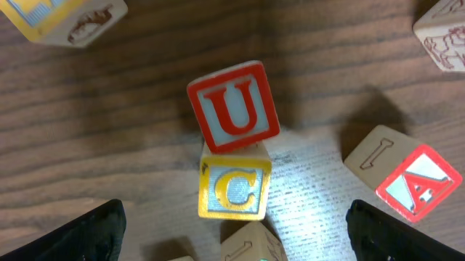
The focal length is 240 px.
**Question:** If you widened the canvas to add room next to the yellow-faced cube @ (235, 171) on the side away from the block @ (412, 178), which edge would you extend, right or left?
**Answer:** left

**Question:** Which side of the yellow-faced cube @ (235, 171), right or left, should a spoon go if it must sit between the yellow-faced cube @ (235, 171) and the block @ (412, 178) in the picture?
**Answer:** right

